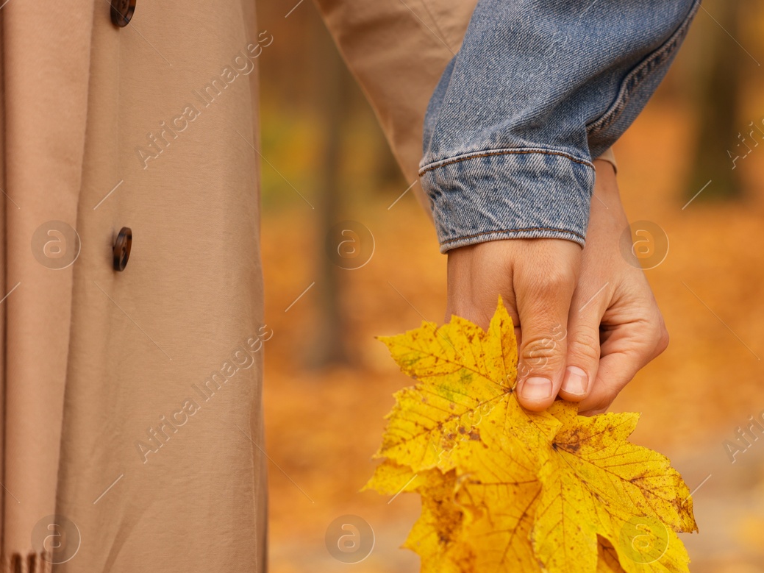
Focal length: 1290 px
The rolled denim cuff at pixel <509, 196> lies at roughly 79.3cm from the camera.
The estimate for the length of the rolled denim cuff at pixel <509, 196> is 10.0cm.
